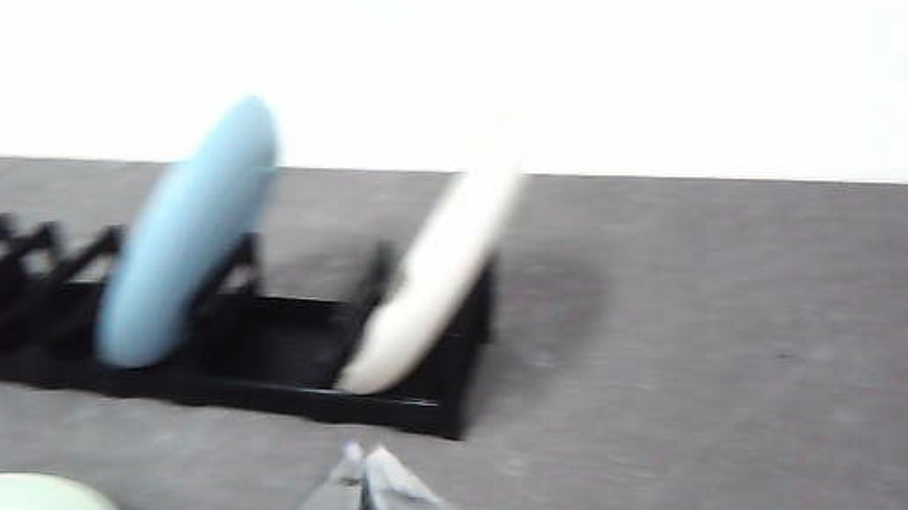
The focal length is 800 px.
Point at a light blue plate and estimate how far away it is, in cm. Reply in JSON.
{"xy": [204, 206], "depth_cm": 43.6}
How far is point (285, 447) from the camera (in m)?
0.49
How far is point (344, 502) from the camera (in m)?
0.11
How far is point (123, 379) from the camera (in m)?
0.54
